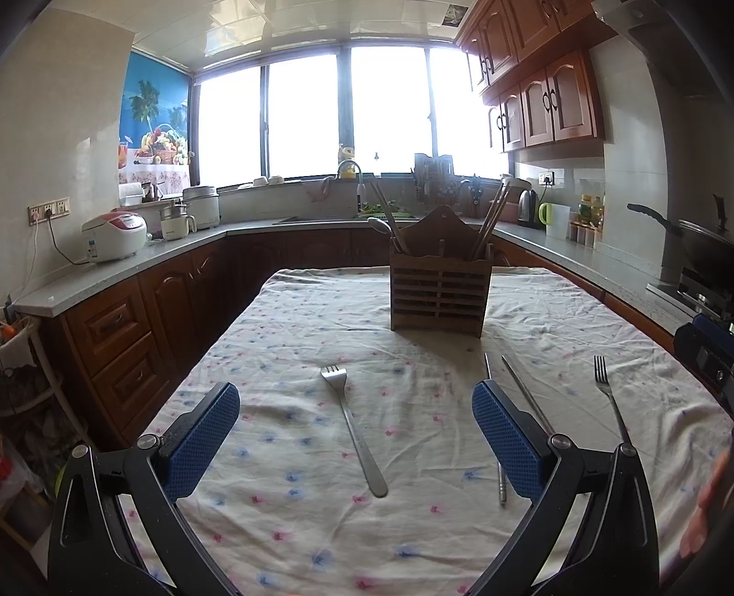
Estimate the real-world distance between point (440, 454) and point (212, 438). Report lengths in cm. 19.7 cm
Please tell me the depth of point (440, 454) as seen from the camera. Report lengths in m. 0.209 m
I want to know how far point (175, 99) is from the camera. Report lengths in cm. 150.6 cm
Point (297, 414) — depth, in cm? 26.2 cm
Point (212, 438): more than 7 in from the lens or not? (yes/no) no
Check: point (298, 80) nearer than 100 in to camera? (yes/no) yes
